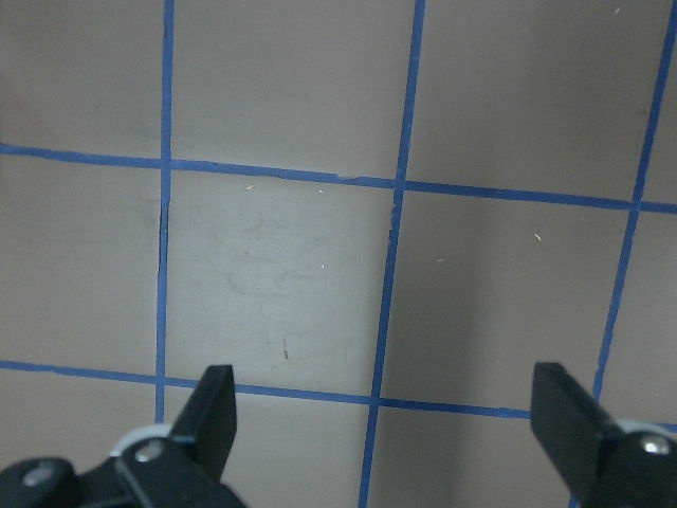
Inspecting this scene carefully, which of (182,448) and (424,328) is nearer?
(182,448)

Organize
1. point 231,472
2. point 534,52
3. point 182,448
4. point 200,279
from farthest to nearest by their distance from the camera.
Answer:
point 231,472, point 200,279, point 534,52, point 182,448

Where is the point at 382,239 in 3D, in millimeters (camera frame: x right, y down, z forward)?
(37, -13, 514)

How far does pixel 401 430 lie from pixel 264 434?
0.505ft

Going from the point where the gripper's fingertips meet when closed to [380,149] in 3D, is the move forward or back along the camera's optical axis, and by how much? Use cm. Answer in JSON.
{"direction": "forward", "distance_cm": 33.7}

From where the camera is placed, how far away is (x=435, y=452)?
0.56 m

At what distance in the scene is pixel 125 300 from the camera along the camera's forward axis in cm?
53.2

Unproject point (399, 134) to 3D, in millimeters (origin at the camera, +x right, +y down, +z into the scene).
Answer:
(52, -117, 493)

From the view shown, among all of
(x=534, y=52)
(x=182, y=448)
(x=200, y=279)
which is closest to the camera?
(x=182, y=448)

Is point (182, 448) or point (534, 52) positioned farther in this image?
point (534, 52)

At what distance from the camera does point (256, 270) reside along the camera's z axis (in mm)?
523

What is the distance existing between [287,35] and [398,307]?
0.967 ft

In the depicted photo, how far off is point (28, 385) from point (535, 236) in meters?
0.58

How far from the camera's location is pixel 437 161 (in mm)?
497

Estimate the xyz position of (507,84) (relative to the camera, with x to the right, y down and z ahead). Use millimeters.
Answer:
(156, -164, 481)

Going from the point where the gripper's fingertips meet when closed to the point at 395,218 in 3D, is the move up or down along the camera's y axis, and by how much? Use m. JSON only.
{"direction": "up", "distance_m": 0.073}

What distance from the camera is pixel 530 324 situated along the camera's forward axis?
1.732 ft

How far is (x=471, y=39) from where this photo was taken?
47.4 cm

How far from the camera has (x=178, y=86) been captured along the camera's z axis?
0.49 meters

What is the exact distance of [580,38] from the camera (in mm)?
472

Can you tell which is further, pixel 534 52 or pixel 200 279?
pixel 200 279

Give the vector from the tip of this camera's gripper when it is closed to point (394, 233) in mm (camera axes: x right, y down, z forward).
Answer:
(37, -58, 353)

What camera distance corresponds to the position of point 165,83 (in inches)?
19.21

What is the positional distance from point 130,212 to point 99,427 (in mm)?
252

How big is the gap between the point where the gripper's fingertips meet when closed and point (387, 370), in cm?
39.4

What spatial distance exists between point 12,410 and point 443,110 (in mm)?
578

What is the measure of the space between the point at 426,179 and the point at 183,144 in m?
0.25
